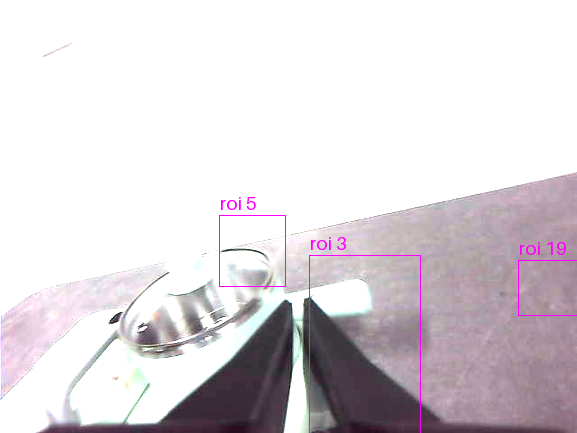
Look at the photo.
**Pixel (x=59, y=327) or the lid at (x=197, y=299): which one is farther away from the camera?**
Pixel (x=59, y=327)

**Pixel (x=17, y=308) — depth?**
~92.8 cm

